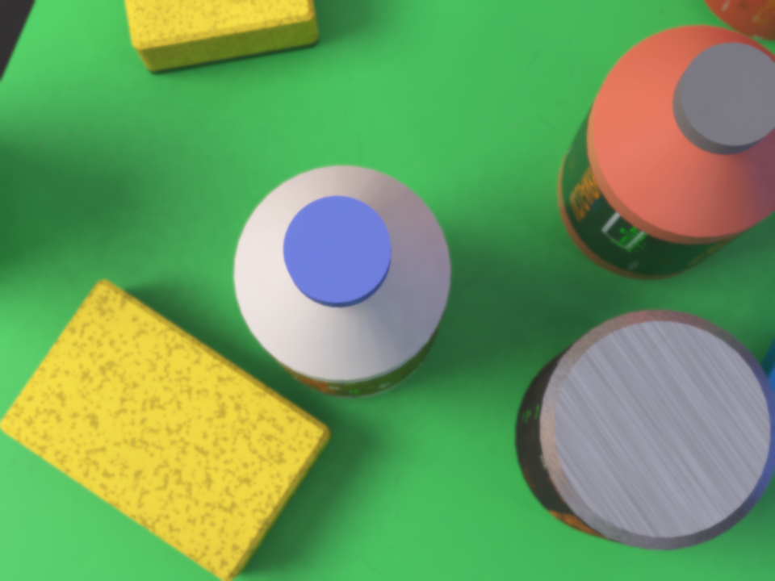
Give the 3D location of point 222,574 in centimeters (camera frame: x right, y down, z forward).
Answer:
(-5.8, 10.0, 55.6)

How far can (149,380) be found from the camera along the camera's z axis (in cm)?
56.4

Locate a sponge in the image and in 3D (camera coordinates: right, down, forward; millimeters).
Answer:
(166, 431), at (-78, 50, 562)

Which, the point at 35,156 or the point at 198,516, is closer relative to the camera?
the point at 198,516

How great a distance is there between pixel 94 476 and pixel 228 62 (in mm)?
167

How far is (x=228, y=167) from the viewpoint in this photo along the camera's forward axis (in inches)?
23.92

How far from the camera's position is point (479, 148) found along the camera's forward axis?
1.995 ft

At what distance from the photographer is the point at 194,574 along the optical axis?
1.934ft

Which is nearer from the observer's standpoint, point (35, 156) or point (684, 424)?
point (684, 424)

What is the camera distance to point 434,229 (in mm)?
487

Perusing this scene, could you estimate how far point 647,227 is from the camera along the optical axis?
503 mm

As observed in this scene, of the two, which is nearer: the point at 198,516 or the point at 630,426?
the point at 630,426

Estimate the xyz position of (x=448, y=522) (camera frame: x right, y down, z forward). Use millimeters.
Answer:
(23, 86, 591)

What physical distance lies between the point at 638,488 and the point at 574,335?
0.124 m

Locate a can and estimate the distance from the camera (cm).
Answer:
(649,432), 48.6 cm

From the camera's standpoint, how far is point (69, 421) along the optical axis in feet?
1.845

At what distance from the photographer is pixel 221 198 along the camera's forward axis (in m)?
0.606

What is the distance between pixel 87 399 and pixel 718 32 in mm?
250

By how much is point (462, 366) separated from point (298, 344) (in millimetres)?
134
